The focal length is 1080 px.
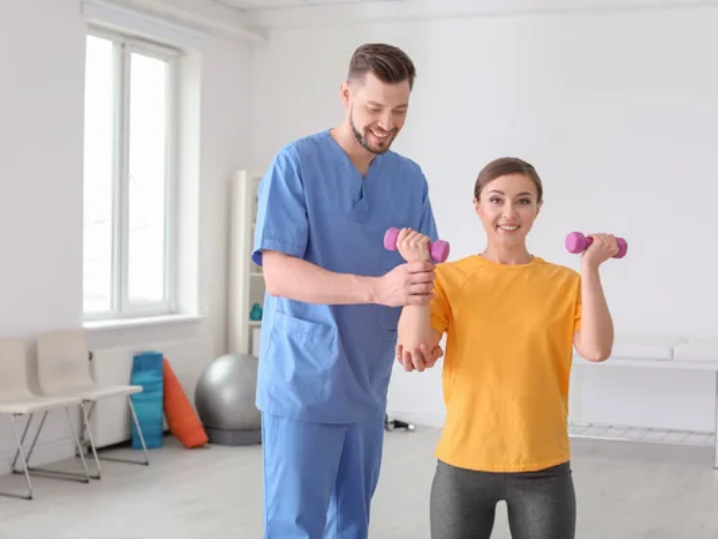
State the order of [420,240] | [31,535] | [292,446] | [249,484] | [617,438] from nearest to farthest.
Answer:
1. [420,240]
2. [292,446]
3. [31,535]
4. [249,484]
5. [617,438]

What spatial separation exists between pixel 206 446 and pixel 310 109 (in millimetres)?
2325

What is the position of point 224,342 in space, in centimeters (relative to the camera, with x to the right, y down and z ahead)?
(-85, 47, 685)

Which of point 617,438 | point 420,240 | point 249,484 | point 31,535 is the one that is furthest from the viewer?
point 617,438

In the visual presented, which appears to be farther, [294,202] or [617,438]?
[617,438]

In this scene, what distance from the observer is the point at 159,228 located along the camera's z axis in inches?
255

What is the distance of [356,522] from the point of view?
2.36 m

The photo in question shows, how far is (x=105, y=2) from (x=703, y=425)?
3.97 meters

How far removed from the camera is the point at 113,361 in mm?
5632

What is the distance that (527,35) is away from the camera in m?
6.33

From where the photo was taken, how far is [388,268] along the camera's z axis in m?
2.32

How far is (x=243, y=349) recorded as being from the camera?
670cm

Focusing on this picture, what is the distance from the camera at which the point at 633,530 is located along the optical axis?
13.8ft

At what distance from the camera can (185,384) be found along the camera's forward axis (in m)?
6.28

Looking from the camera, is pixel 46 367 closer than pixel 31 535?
No

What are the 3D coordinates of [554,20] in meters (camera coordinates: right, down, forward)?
(1.13, -1.44, 6.26)

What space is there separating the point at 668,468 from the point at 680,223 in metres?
1.43

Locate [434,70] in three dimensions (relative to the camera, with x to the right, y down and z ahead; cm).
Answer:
(46, -121, 657)

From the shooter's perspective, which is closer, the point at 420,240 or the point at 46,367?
the point at 420,240

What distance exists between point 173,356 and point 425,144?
1980 millimetres

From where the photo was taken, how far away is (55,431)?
531 cm

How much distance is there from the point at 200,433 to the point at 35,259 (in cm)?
129

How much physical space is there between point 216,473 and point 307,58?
295 cm
